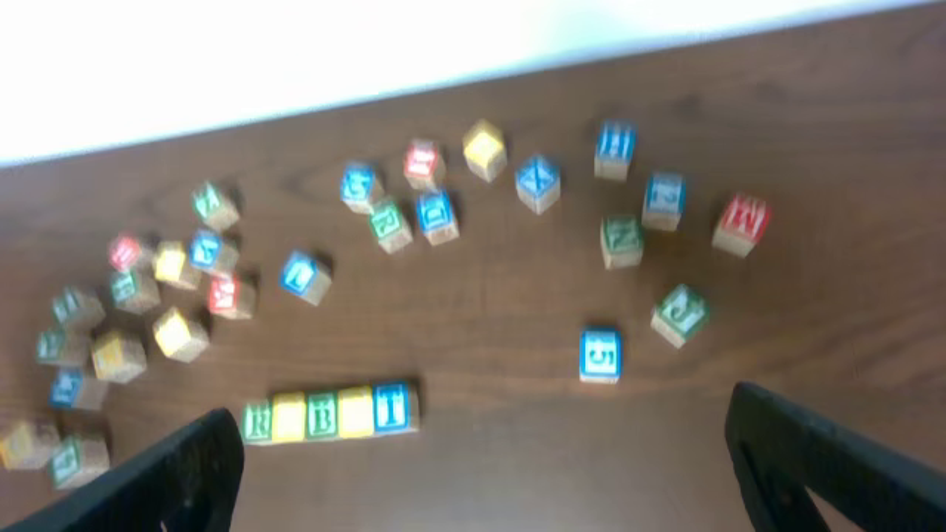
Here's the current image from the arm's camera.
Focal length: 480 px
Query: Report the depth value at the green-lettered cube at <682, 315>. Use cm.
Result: 37.0 cm
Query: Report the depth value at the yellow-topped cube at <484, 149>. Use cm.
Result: 46.6 cm
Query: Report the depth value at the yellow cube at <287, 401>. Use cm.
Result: 41.2 cm
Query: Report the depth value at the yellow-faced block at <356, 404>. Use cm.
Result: 39.8 cm
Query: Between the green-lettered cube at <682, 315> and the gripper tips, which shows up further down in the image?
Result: The gripper tips
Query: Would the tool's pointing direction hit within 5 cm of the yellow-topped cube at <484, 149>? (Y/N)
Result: Y
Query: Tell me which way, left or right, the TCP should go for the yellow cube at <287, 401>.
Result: Left
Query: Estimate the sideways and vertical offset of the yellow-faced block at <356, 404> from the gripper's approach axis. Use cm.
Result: Left by 9.4 cm, then down by 20.0 cm
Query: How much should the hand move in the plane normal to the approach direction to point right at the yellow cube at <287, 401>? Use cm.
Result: Left by 15.8 cm, then down by 20.8 cm
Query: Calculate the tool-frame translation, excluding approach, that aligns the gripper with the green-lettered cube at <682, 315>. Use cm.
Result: Right by 16.3 cm, then down by 11.9 cm
